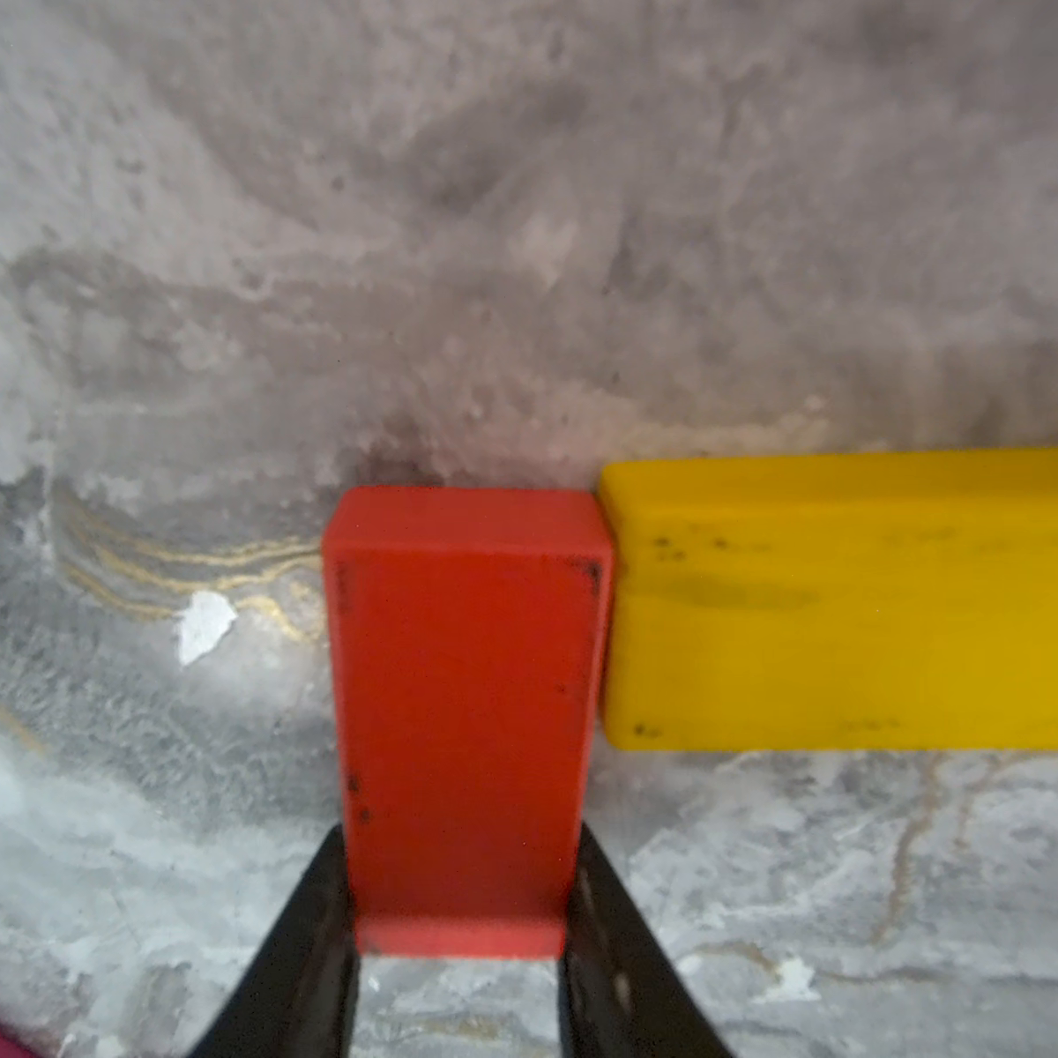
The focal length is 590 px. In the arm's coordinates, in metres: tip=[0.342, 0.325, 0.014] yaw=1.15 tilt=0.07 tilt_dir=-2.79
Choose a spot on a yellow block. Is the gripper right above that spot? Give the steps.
Yellow block: at (928, 600)
Where the gripper would land: (468, 852)
Gap right in the image ≈ 0.045 m
Gap up in the image ≈ 0.055 m
Image right, in the arm's axes = (cos(yaw), sin(yaw)) = (cos(1.15), sin(1.15)) = (0.408, 0.913)
Image up, in the arm's axes = (-sin(yaw), cos(yaw)) = (-0.913, 0.408)
Move = gap right × image right + gap up × image up = 0.045 × (0.408, 0.913) + 0.055 × (-0.913, 0.408) = (-0.032, 0.064) m
Target = tip + move = (0.342, 0.325) + (-0.032, 0.064) = (0.310, 0.389) m
Distance to move = √((-0.032)² + 0.064²) = 0.072 m
Lined up (within 0.02 m)? 0.072 ≥ 0.02, so no
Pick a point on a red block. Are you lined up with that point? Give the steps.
Red block: at (488, 707)
Where the gripper would land: (468, 852)
Gap right in the image ≈ 0.002 m
Gap up in the image ≈ 0.042 m
Image right, in the arm's axes = (cos(yaw), sin(yaw)) = (cos(1.15), sin(1.15)) = (0.408, 0.913)
Image up, in the arm's axes = (-sin(yaw), cos(yaw)) = (-0.913, 0.408)
Move = gap right × image right + gap up × image up = 0.002 × (0.408, 0.913) + 0.042 × (-0.913, 0.408) = (-0.038, 0.019) m
Target = tip + move = (0.342, 0.325) + (-0.038, 0.019) = (0.304, 0.344) m
Distance to move = √((-0.038)² + 0.019²) = 0.042 m
Lined up (within 0.02 m)? 0.042 ≥ 0.02, so no
